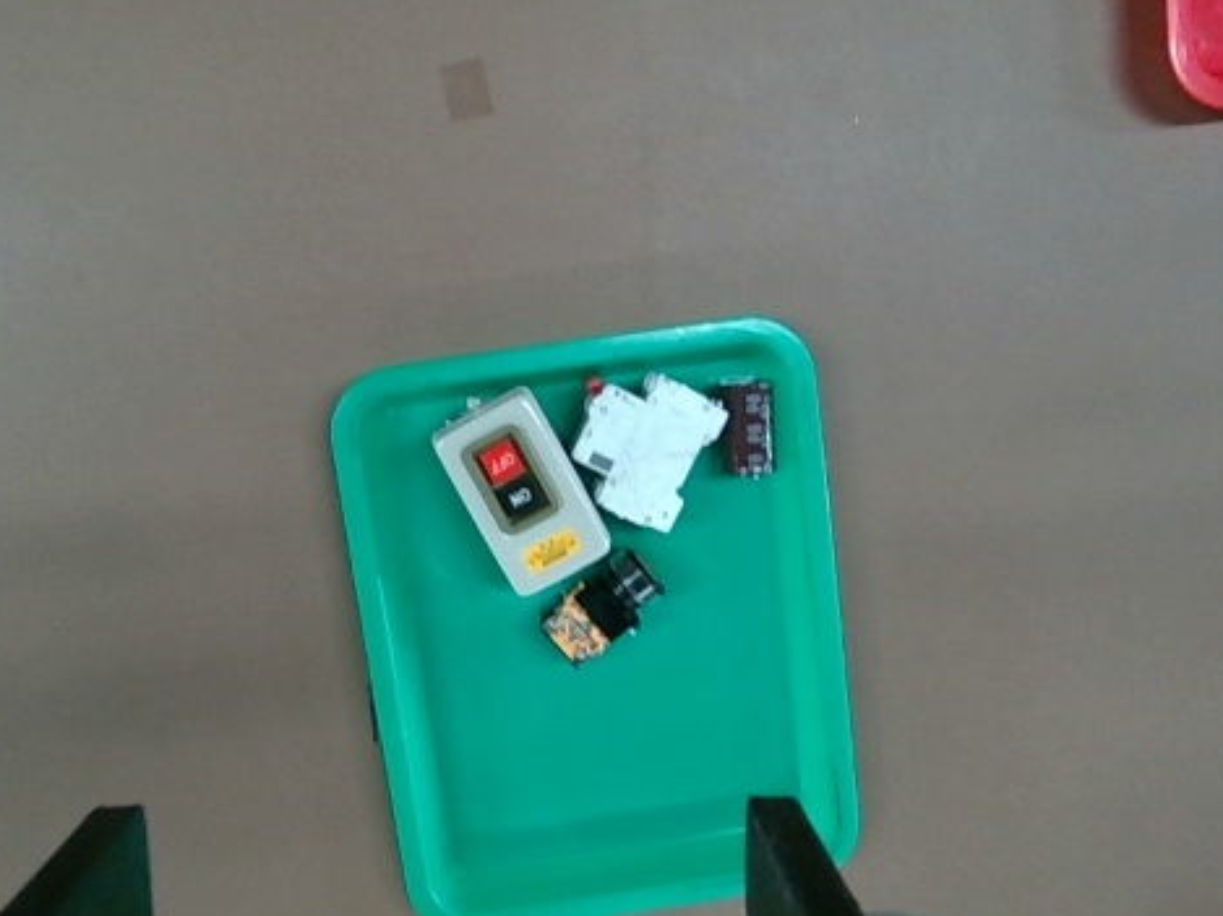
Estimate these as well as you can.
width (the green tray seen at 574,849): 10.6in
